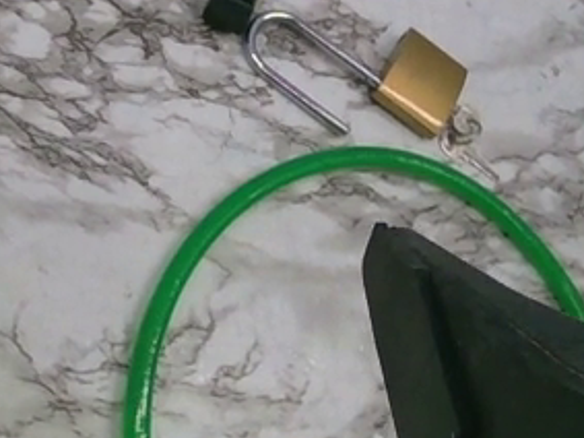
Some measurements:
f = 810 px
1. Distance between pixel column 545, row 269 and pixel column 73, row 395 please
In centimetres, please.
I'd say 28.7 cm.
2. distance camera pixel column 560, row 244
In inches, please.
20.5 in from the camera.
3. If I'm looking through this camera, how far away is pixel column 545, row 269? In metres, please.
Roughly 0.499 m from the viewpoint.
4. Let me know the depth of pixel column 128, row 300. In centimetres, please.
Pixel column 128, row 300 sits about 37.7 cm away.
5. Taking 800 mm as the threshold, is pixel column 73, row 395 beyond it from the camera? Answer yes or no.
No
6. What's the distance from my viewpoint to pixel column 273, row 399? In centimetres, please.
I'd say 39.8 cm.
